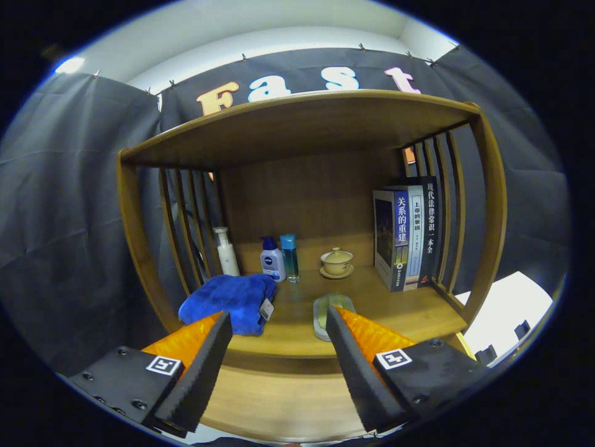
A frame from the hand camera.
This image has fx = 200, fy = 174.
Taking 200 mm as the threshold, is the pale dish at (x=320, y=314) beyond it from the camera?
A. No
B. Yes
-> B
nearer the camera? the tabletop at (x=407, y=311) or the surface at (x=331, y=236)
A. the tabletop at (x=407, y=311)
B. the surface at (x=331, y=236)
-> A
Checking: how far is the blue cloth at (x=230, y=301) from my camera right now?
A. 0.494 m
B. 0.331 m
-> B
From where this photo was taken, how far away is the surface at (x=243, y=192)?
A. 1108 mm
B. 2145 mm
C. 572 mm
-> C
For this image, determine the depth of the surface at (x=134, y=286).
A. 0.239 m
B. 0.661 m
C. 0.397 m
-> B
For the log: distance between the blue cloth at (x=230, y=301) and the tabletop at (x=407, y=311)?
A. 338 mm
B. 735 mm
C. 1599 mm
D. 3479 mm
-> A
